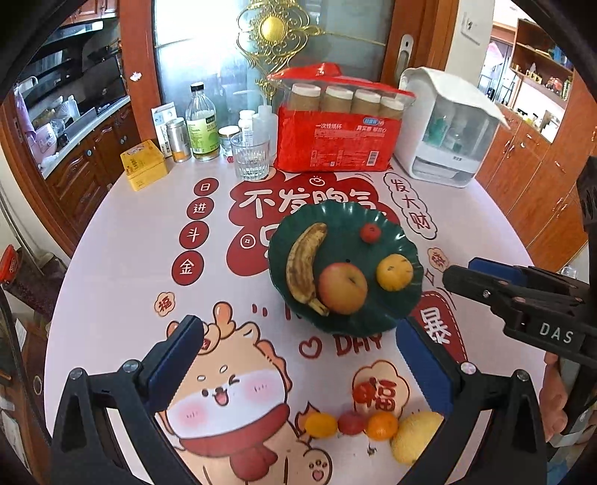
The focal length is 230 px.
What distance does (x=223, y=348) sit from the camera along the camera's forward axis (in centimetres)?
26.1

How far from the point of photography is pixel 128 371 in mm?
59

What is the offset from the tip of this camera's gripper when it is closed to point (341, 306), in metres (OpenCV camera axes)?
(0.052, 0.028, 0.132)

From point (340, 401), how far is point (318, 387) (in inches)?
1.31

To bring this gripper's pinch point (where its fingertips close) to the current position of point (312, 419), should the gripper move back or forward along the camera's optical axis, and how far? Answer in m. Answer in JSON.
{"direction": "forward", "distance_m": 0.068}

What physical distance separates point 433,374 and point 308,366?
0.213 m

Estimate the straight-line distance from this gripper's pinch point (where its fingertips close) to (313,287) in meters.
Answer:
0.153

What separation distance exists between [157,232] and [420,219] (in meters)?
0.520

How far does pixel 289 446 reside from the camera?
19.3 centimetres

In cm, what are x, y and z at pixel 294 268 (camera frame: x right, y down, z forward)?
(-0.3, 2.0, 29.3)

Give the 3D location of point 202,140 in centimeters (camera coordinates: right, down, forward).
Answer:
(-22.2, -26.2, 45.7)

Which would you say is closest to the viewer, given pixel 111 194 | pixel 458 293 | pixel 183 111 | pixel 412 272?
pixel 458 293

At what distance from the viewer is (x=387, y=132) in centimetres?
42.5

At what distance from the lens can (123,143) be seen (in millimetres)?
1221

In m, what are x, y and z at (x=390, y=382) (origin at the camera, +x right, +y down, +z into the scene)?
(0.121, 0.167, 0.245)

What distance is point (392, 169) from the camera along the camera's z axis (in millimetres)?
541

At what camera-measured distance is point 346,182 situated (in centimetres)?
48.2

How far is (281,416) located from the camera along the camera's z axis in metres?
0.216

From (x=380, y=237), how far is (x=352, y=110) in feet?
0.870

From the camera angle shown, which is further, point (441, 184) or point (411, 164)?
point (441, 184)

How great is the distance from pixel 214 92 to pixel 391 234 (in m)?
0.546

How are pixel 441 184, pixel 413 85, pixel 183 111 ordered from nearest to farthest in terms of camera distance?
pixel 413 85 → pixel 183 111 → pixel 441 184

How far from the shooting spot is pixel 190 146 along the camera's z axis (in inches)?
19.46

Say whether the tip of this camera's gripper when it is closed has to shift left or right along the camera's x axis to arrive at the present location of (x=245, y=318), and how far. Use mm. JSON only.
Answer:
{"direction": "left", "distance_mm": 67}

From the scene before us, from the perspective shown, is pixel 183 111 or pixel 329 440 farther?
pixel 183 111

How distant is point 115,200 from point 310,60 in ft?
1.942
